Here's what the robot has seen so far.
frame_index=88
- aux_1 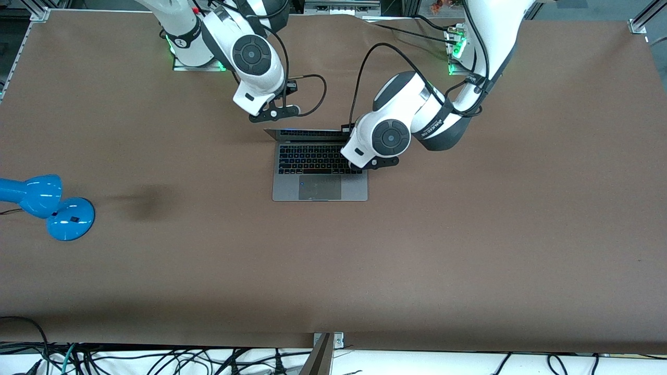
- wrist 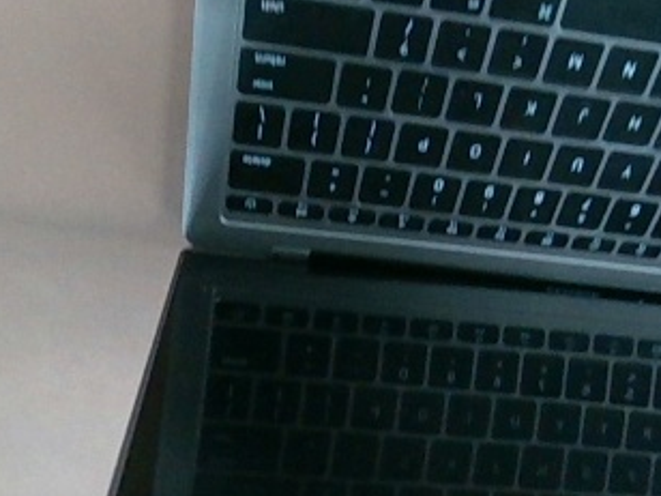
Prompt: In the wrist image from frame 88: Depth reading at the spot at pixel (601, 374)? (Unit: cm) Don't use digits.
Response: twenty-nine centimetres

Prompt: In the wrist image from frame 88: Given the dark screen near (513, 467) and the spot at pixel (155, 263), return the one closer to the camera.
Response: the dark screen near (513, 467)

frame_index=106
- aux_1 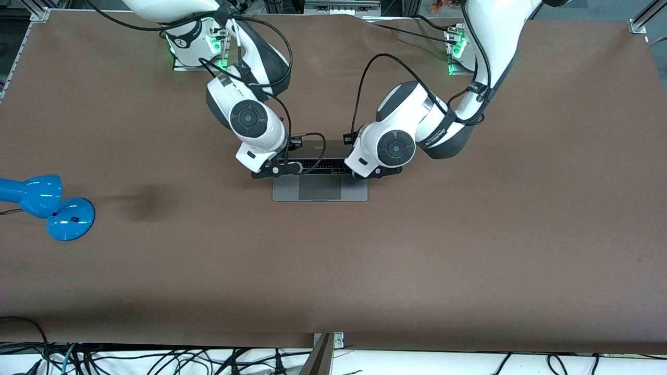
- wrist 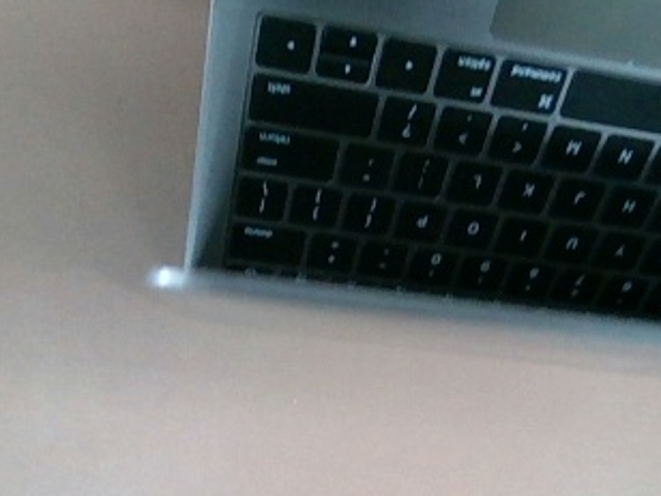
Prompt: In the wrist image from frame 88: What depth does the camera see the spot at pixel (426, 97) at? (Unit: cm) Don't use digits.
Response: twenty-eight centimetres

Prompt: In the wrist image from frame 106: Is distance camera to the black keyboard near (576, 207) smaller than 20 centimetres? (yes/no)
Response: no

